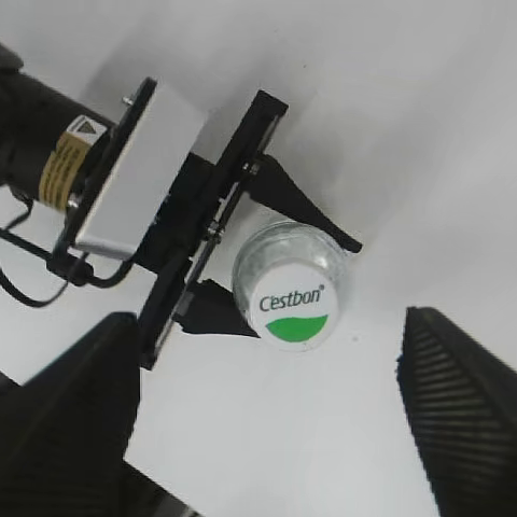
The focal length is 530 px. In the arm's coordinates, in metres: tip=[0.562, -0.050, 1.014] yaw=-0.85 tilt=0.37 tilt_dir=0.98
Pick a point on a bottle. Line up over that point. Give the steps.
Bottle: pixel (290, 268)
Spot straight below the gripper: (288, 293)
Gap right in the image ~ 0.000 m
Gap up in the image ~ 0.009 m
Image right, in the arm's axes = (cos(yaw), sin(yaw)) = (cos(-0.85), sin(-0.85)) = (0.660, -0.751)
Image up, in the arm's axes = (-sin(yaw), cos(yaw)) = (0.751, 0.660)
Move = gap right * image right + gap up * image up = 0.000 * (0.660, -0.751) + 0.009 * (0.751, 0.660) = (0.007, 0.006) m
Target = tip + move = (0.562, -0.050) + (0.007, 0.006) = (0.569, -0.044) m
Distance to move = sqrt(0.007**2 + 0.006**2) = 0.009 m
Lined up to begin with (within 0.02 m)? 0.009 < 0.02, so yes
